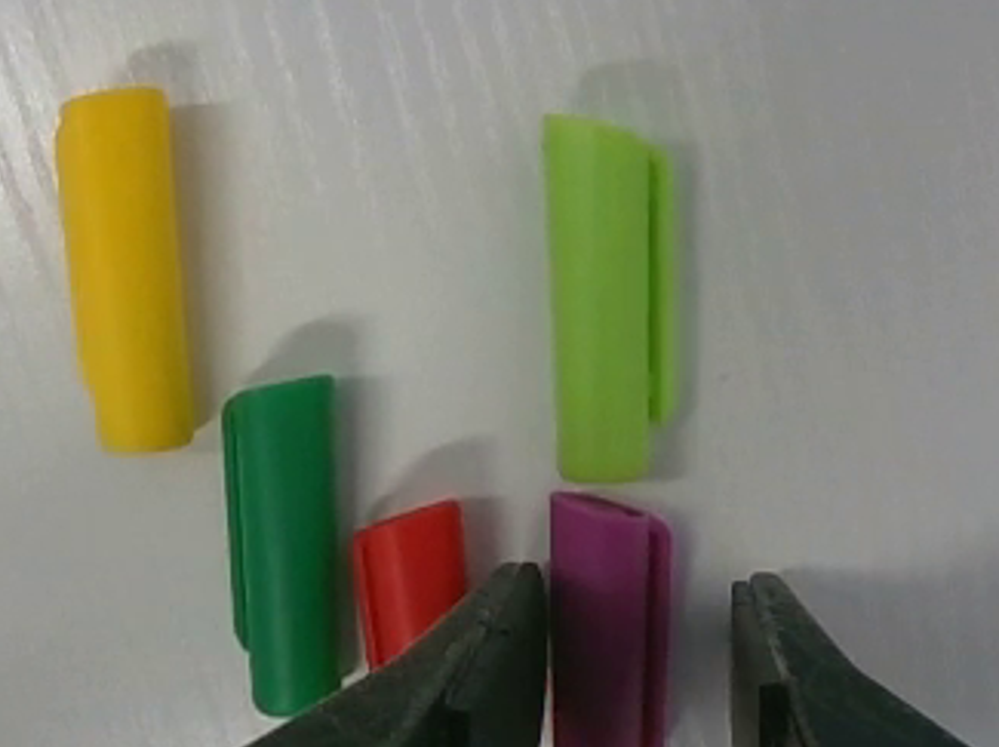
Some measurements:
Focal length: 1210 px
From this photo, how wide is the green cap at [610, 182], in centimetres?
1.4 centimetres
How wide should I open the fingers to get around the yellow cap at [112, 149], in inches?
0.5 inches
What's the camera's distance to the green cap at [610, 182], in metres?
0.135 metres
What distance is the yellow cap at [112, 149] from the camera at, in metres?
0.135 metres
